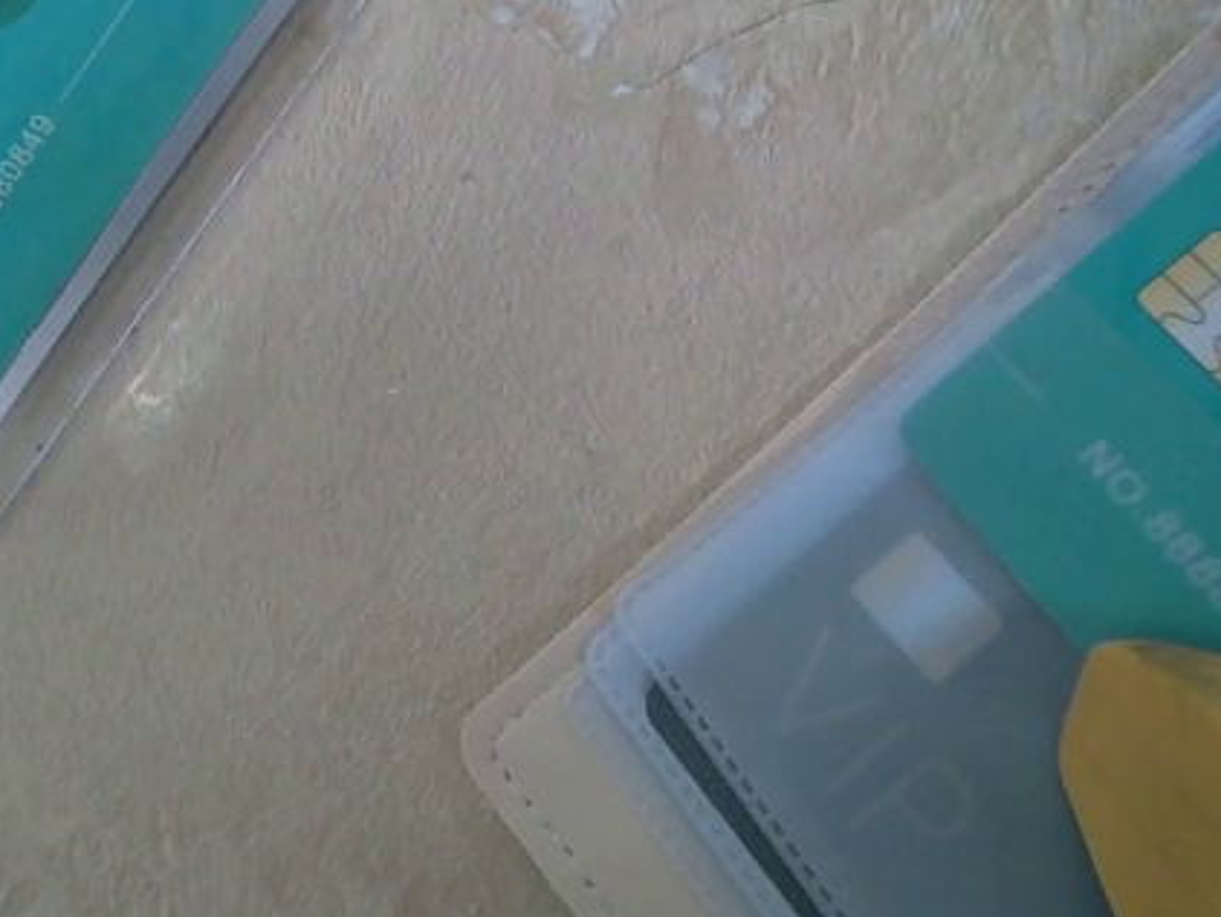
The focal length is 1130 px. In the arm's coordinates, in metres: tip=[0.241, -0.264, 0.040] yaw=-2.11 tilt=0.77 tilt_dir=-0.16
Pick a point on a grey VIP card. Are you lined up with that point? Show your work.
Grey VIP card: at (895, 718)
Spot straight below the gripper: (582, 682)
Error right in the picture ~ 0.030 m
Error up in the picture ~ -0.002 m
Picture right, in the arm's axes = (cos(yaw), sin(yaw)) = (cos(-2.11), sin(-2.11)) = (-0.513, -0.858)
Picture up, in the arm's axes = (-sin(yaw), cos(yaw)) = (0.858, -0.513)
Move = error right * picture right + error up * picture up = 0.030 * (-0.513, -0.858) + (-0.002) * (0.858, -0.513) = (-0.017, -0.025) m
New position = tip + move = (0.241, -0.264) + (-0.017, -0.025) = (0.224, -0.289) m
Distance to move = sqrt((-0.017)**2 + (-0.025)**2) = 0.030 m
Lined up (within 0.02 m)? 0.030 >= 0.02, so no
